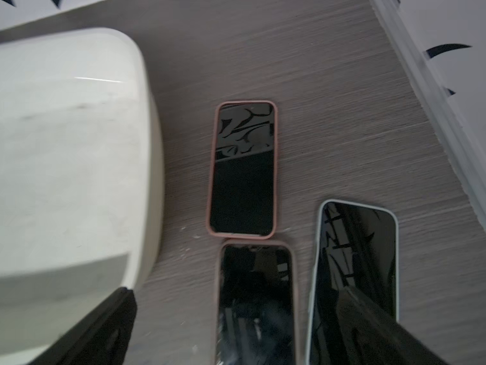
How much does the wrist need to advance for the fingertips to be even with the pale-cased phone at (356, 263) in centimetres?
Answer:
9.0
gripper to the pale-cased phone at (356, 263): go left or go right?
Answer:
right
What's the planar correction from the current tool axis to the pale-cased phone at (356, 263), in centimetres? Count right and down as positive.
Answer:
(10.8, 8.0)
